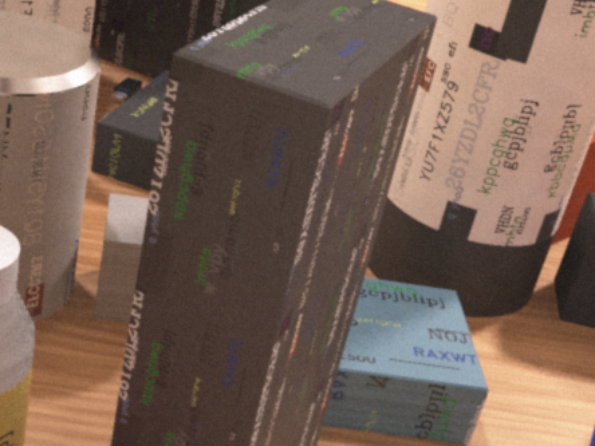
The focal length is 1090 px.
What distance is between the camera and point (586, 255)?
51.2cm

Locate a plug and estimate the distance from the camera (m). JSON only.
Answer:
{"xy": [126, 89], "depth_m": 0.647}

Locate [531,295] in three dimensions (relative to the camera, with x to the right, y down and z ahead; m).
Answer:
(0.114, 0.035, 0.540)

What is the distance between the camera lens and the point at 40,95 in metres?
0.383

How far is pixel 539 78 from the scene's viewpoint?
0.458 m

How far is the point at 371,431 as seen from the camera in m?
0.427

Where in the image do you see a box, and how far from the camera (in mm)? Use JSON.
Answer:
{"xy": [253, 268], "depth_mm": 252}

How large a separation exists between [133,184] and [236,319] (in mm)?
310

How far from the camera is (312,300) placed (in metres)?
0.282

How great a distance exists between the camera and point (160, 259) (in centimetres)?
26.1

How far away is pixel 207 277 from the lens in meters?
0.258

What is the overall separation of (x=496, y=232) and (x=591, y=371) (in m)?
0.076

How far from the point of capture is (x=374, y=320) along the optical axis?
444mm

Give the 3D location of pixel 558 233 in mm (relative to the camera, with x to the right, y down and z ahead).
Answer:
(140, 6, 597)
